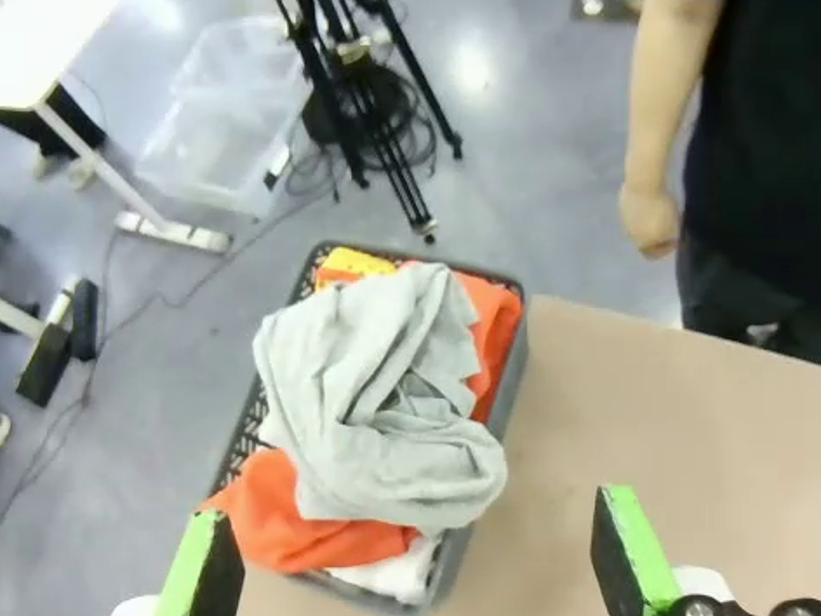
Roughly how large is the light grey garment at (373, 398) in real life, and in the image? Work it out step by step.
Actual size: about 17.8 cm
Edge pixels: (351, 284), (398, 523)
Size in the image = sqrt((398 - 351)^2 + (523 - 284)^2) = 244 px
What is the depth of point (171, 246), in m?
1.95
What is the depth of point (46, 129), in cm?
201.9
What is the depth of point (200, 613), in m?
0.11
